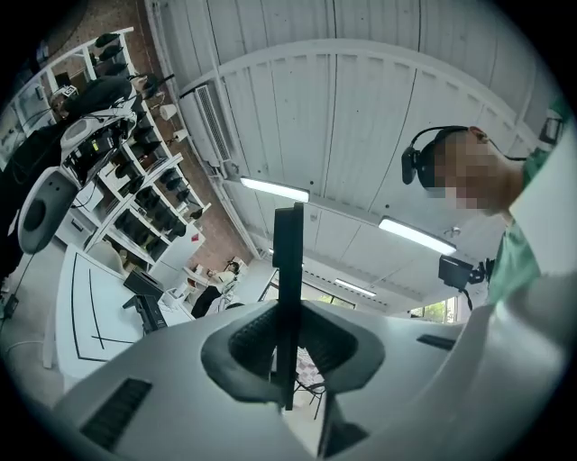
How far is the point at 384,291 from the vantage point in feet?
10.443

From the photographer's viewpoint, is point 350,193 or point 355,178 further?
point 350,193

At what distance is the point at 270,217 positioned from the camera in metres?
3.289

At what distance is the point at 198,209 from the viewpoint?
214.3cm

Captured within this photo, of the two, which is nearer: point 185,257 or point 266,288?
point 185,257

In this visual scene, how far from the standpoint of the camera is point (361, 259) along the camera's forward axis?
8.824 ft

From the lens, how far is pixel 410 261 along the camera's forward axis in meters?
1.983

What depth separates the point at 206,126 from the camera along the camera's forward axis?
5.219 ft

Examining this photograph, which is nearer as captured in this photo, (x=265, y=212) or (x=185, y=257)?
(x=185, y=257)

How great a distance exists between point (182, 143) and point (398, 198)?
11.284 ft

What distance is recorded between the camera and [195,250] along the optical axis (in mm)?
2238

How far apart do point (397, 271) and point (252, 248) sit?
4.139 metres

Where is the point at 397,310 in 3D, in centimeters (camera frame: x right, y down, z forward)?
(391.4, 277.4, 367.1)

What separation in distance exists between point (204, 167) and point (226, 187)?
806mm

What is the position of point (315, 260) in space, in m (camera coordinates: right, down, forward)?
(0.711, 0.717, 3.358)

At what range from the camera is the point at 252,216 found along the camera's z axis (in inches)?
145.02

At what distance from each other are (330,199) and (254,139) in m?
1.458
